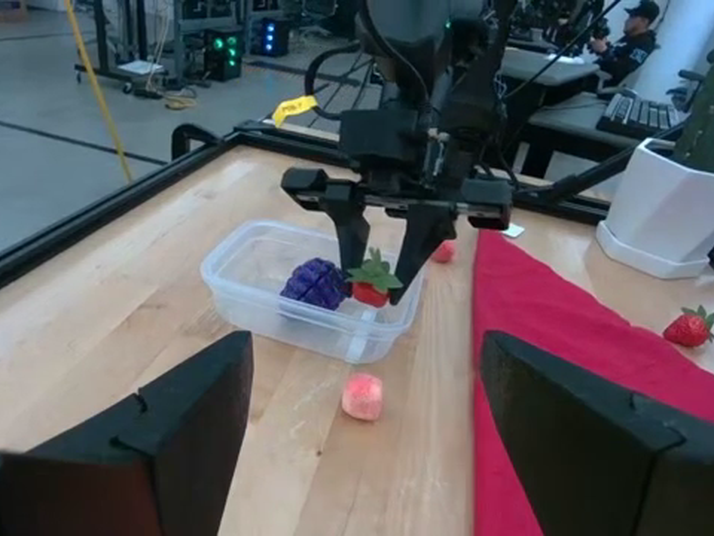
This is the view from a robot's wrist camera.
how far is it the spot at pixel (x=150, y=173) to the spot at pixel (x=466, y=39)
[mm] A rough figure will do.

~406 mm

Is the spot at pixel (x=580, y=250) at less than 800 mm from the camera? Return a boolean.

true

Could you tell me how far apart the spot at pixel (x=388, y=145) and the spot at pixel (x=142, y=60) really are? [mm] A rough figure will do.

Around 4508 mm, point to point.

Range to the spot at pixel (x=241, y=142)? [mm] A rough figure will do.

It's about 795 mm away.

